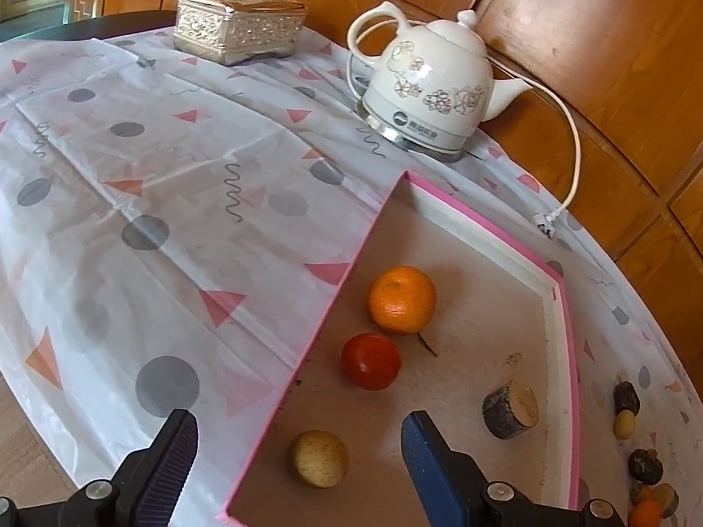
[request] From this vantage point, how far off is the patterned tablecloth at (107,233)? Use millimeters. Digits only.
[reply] 204
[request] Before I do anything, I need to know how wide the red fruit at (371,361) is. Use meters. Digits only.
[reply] 0.030
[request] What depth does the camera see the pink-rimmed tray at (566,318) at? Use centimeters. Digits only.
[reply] 25.9
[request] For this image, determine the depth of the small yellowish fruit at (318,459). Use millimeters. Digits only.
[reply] 144
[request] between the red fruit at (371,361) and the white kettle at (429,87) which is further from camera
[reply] white kettle
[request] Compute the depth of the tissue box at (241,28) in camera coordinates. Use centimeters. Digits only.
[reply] 37.9
